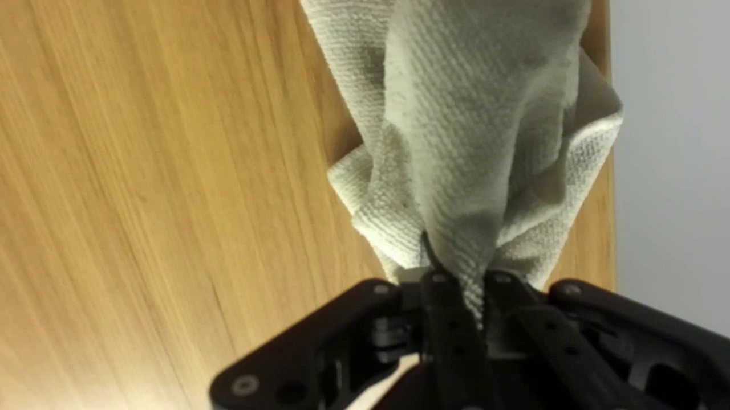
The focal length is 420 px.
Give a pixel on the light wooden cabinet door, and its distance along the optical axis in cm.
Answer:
[170, 188], 22.0 cm

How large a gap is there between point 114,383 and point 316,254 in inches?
6.77

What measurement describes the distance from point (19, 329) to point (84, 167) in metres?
0.13

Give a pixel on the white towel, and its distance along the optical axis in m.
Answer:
[456,136], 0.138 m

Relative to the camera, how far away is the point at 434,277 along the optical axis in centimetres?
12.7

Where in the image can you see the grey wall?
(672, 170)

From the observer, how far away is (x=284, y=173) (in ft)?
0.69

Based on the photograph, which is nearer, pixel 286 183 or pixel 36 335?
pixel 286 183

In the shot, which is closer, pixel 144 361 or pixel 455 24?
pixel 455 24

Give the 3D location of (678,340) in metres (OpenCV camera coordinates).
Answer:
(0.073, 0.032, 0.097)

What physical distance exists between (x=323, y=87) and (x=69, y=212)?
0.16 m

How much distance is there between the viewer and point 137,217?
8.95 inches

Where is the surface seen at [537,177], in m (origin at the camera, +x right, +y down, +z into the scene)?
(0.063, -0.010, 0.154)

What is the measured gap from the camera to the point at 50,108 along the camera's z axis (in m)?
0.21

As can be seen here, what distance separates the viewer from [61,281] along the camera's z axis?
0.810ft

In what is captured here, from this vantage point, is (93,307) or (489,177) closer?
(489,177)

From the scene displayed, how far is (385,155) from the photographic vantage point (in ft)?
0.53

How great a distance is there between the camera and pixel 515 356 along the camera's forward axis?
0.321 feet

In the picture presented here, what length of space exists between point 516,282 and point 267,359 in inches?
2.98

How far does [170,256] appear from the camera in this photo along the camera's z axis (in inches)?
9.24
